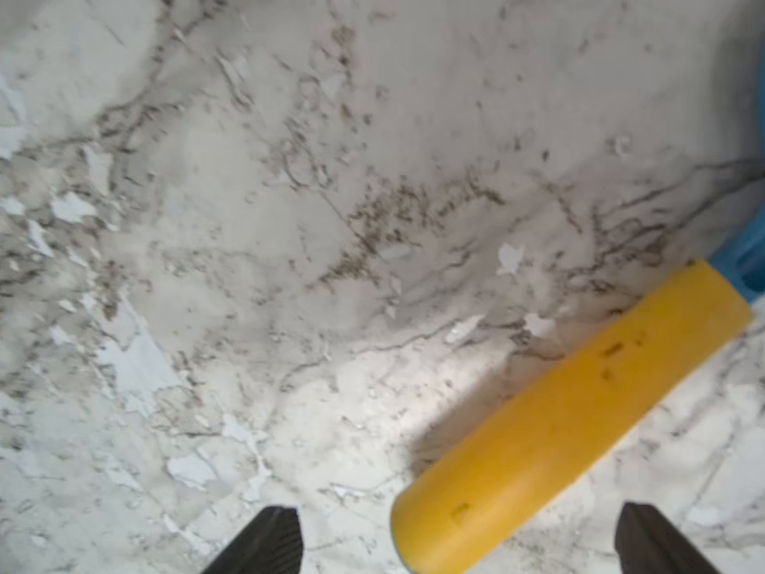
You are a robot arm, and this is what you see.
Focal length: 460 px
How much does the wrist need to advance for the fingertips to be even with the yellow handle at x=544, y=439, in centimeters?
~1.6 centimeters.
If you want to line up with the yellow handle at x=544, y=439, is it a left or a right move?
Right.
